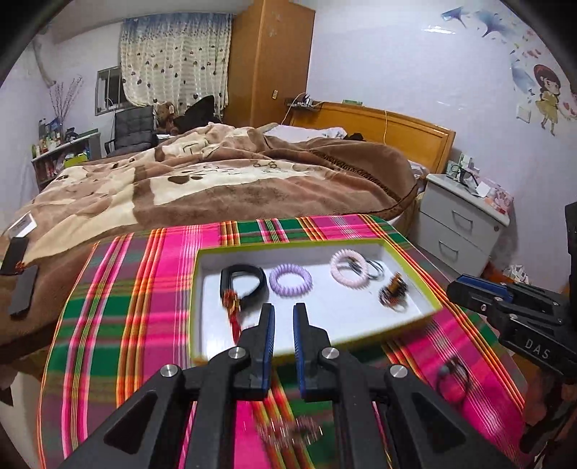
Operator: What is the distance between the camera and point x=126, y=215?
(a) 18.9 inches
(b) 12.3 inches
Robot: a
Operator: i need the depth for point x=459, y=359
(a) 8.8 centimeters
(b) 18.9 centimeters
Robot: b
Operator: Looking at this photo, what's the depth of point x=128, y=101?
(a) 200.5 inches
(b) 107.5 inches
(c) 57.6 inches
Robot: c
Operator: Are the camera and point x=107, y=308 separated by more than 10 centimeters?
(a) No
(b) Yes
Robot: b
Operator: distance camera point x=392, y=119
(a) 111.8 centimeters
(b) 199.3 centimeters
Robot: a
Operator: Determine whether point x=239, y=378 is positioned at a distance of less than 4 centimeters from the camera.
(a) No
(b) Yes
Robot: a
